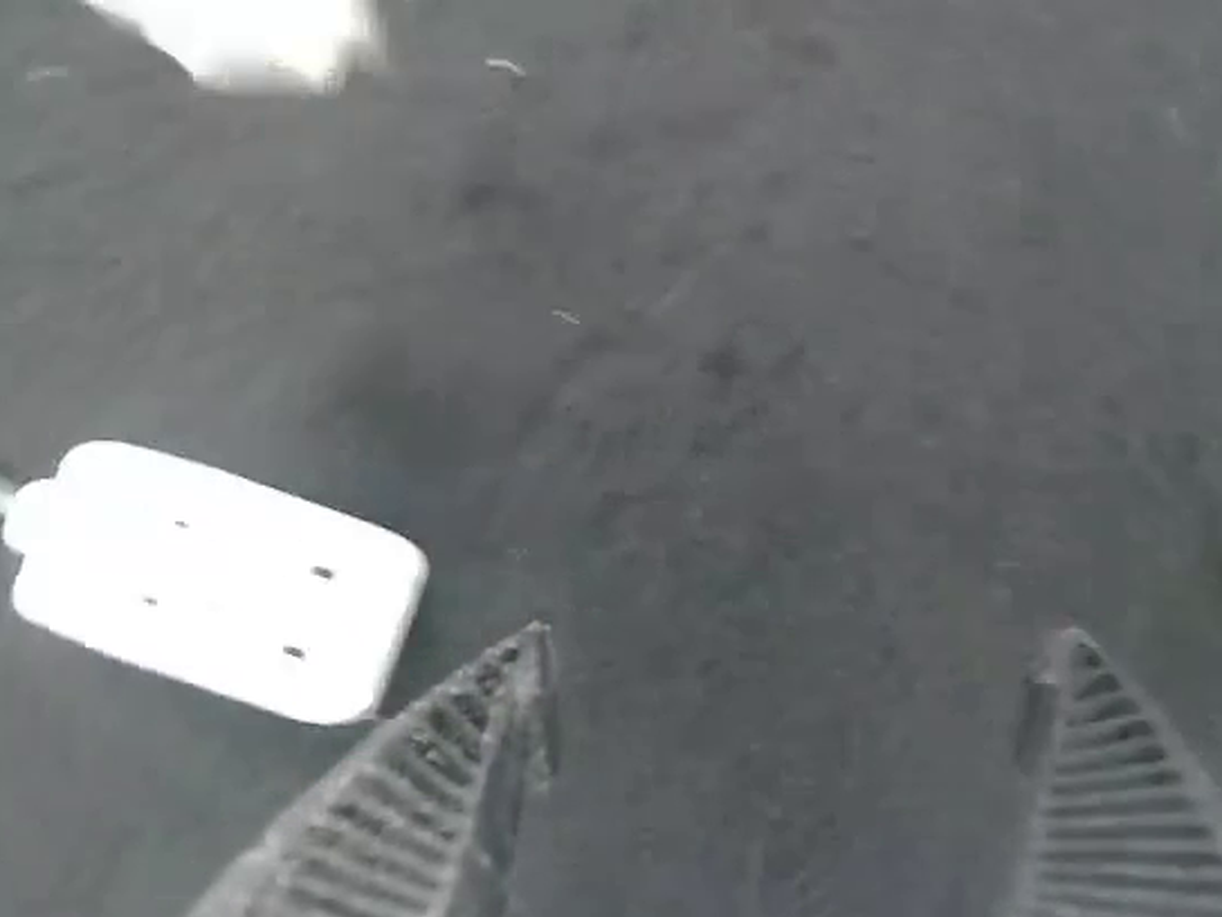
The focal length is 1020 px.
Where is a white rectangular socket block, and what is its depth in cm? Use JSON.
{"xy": [219, 583], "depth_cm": 14.5}
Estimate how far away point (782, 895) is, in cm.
16.3
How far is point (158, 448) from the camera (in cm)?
16.4
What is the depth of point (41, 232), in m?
0.166
